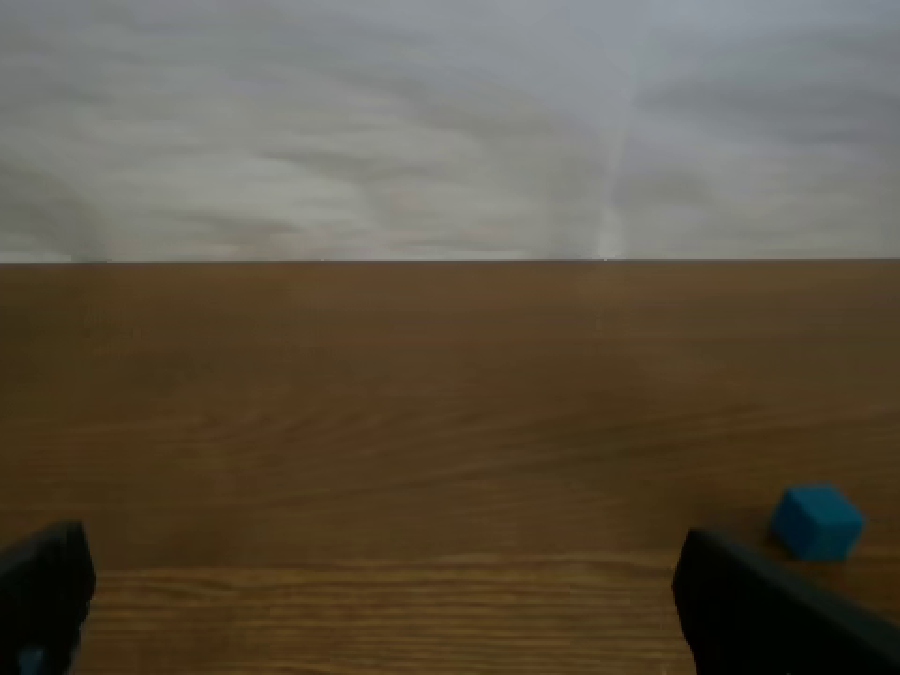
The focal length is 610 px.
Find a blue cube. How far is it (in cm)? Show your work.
Pixel: (816, 518)
Opposite edges: (790, 550), (843, 497)
Apparent size = √((843 - 790)² + (550 - 497)²) = 75 px
True size ≈ 3.8 cm
Depth = focal length · true size / apparent size = 610 · 3.8 / 75 = 30.9 cm
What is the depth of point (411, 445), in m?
0.388
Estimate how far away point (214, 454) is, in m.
0.379
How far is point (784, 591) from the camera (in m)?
0.072
